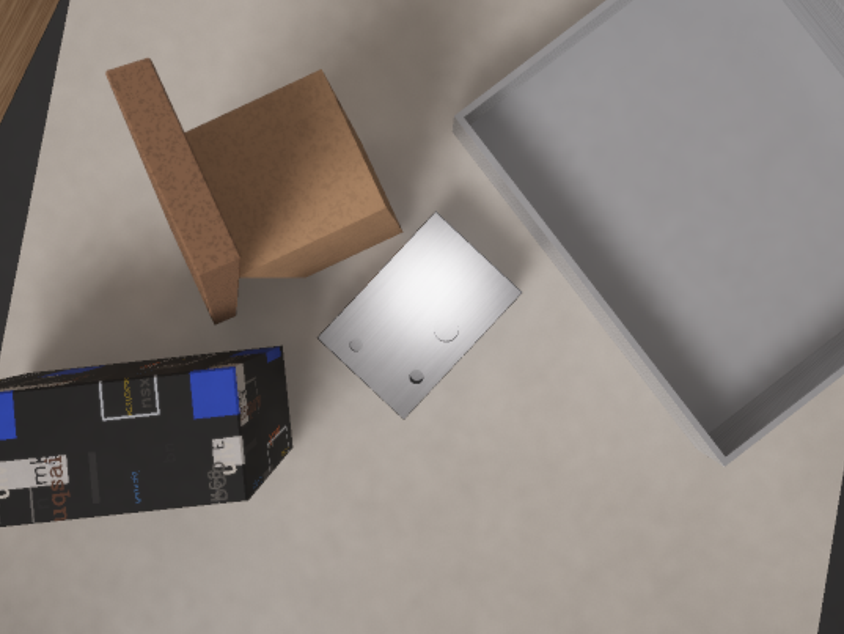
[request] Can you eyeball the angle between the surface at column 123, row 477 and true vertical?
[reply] 90°
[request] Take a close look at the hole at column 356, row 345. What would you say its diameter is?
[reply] 6 mm
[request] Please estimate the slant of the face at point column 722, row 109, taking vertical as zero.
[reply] 90°
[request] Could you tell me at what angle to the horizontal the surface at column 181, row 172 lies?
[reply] 17°
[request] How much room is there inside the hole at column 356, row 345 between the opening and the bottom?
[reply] 3 mm
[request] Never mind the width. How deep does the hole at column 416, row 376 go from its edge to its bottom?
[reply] 11 mm
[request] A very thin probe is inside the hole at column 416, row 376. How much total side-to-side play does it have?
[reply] 6 mm
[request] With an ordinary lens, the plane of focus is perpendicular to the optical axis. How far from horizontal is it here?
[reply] 3°
